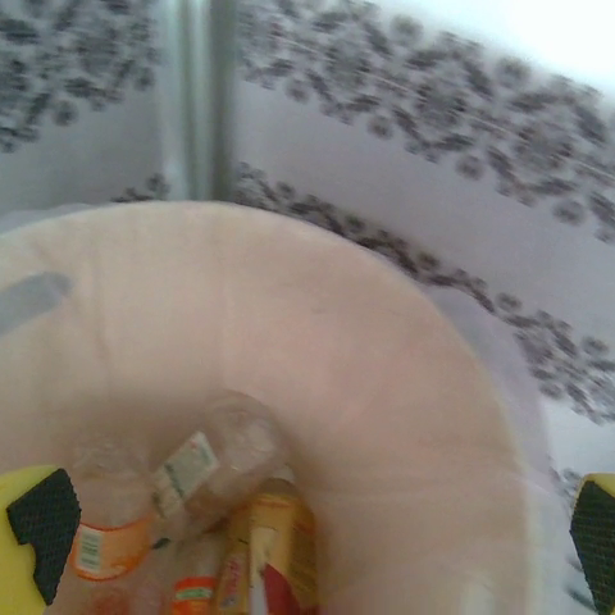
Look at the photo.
Question: The bin at pixel (341, 346), left or right of the fingertips, and how much (inches)? Number only. Positive means right.
Answer: 0.4

Question: For alignment with the dropped bottles at pixel (206, 468), what lateral step should the arm take (inches)? Number only. Count right as positive.
Answer: -3.0

Question: How far ahead along the tool axis is the bin at pixel (341, 346) from the TCP (inches)? Number only.
Answer: 7.1

Question: Project the fingertip-to-dropped bottles at pixel (206, 468) vector onto the approach axis: how long is it (inches)? Number only.
Answer: 7.3

